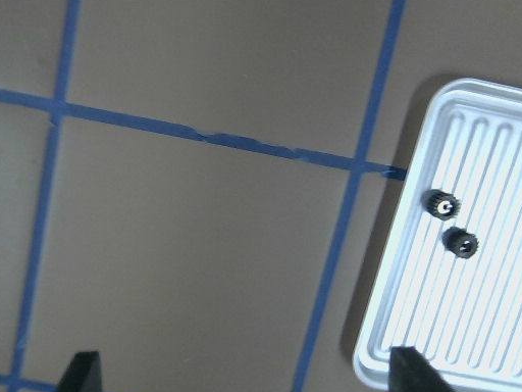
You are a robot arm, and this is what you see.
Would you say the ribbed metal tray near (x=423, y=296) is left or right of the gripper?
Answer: right
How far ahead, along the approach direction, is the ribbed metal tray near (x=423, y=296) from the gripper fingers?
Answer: It's 229 mm.
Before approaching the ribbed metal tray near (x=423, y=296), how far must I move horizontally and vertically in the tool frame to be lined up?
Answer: It's 167 mm right and 57 mm down.
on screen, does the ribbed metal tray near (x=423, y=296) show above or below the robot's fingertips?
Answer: The ribbed metal tray near (x=423, y=296) appears above the robot's fingertips in the image.
